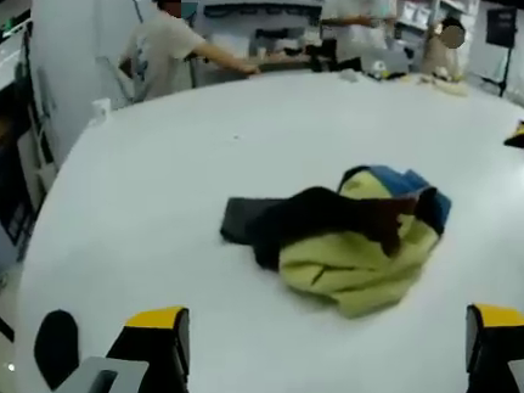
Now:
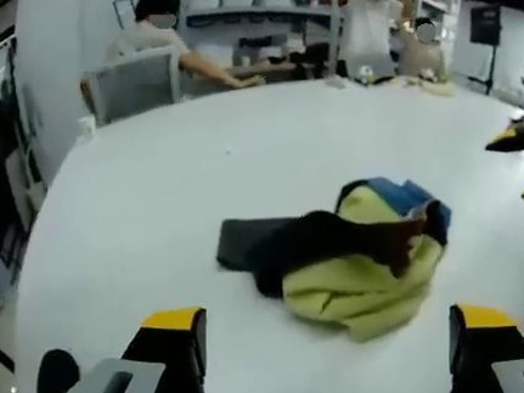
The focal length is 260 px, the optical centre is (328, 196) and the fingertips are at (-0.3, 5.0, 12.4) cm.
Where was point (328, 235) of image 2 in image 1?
[324, 210]
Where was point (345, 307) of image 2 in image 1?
[336, 281]
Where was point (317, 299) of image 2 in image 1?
[310, 271]
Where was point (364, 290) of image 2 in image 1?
[354, 265]
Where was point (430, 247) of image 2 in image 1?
[426, 233]
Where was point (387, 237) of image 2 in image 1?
[378, 214]
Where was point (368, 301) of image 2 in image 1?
[359, 277]
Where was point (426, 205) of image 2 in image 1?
[421, 190]
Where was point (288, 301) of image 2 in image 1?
[283, 273]
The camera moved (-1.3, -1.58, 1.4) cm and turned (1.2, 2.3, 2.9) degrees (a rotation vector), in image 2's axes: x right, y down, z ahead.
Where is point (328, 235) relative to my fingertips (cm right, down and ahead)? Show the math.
Same point in image 1: (324, 210)
Lens distortion: small
Without the rotation = (324, 210) rotated by (-1.2, -2.3, -2.9) degrees = (314, 216)
Shift in y = 216 − 235 = -19 px
Pixels from centre = 216 − 196 = 20 px
Depth = (focal length × move down − pixels from centre × move ahead) / shift = (260 × (-1.58) − 20 × 1.4) / (-19) = (-410.8 − 28) / (-19) = -438.8 / (-19) = 23.1 cm
Right of the camera = (x − centre x) × depth / focal length = (328 − 328) × 23.1 / 260 = 0.0 cm
Down from the camera = (y − centre y) × depth / focal length = (235 − 196) × 23.1 / 260 = 3.5 cm
From the fingertips = (right, down, depth) − fingertips = (0.0, 3.5, 23.1) − (-0.3, 5.0, 12.4) = (0.3, -1.5, 10.7) cm
Is that point where the fingertips would close? no
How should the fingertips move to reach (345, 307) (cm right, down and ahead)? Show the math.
Same point in image 1: (336, 281)
Lens distortion: too large to triangulate
Depth by eye ≈ 21.7 cm
Right of the camera ≈ 1.6 cm
Down from the camera ≈ 9.9 cm
From the fingertips = (right, down, depth) − fingertips = (1.6, 9.9, 21.7) − (-0.3, 5.0, 12.4) = (1.9, 4.9, 9.3) cm
Is that point where the fingertips would close? no
